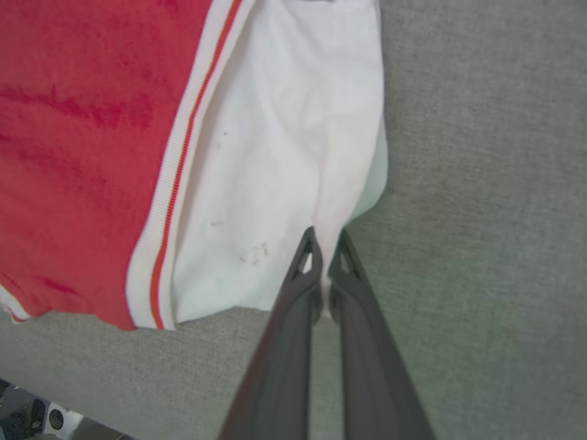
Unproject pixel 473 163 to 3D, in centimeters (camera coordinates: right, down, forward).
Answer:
(7.3, -2.3, 11.4)

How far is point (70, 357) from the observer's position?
0.158m

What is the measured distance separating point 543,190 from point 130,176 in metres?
0.176

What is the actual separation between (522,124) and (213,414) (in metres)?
0.187

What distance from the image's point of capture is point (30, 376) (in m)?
0.168

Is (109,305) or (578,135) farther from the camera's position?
(109,305)

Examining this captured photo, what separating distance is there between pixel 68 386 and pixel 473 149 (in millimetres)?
229

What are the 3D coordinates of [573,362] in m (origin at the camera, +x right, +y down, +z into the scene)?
(0.113, 0.058, 0.107)

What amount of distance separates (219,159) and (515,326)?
0.458 ft

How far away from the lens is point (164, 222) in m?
0.133

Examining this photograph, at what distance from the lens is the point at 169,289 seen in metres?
0.135

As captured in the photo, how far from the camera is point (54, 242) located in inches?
5.77

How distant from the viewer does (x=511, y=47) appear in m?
0.111

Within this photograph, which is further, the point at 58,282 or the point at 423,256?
the point at 58,282

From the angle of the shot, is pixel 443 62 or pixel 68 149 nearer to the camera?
pixel 443 62

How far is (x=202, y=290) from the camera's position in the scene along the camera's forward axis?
0.446ft

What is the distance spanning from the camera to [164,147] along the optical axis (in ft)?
0.441

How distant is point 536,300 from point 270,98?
5.36 inches

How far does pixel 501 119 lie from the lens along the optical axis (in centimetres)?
11.2

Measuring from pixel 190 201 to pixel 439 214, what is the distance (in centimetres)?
10.4

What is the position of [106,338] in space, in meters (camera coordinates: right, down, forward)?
(-0.091, 0.058, 0.152)
